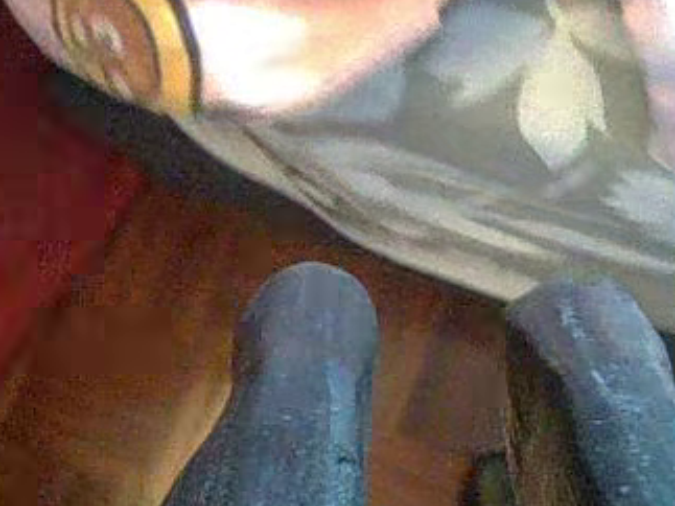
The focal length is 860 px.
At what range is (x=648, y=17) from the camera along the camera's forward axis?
0.746ft

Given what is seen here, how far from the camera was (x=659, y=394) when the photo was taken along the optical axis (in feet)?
0.236

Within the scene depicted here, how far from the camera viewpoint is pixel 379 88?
307 millimetres

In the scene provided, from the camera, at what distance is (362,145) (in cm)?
35.1

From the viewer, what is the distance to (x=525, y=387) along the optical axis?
0.090m

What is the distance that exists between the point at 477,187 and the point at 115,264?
0.433 metres

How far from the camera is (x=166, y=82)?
11.32 inches

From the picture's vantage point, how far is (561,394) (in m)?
0.076

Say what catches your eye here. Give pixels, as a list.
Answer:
- wooden floor (205, 402)

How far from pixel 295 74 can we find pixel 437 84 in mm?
54

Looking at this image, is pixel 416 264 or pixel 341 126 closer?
pixel 341 126

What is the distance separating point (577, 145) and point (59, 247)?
1.518ft

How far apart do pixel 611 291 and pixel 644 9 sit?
6.39 inches

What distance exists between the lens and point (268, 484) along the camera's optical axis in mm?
63

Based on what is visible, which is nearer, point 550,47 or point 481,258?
point 550,47

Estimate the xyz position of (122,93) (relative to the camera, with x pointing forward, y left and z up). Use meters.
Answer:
(0.312, 0.079, 0.058)

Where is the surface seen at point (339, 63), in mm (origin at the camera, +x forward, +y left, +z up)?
(265, 0, 59)

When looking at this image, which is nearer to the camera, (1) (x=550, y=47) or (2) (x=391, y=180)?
(1) (x=550, y=47)
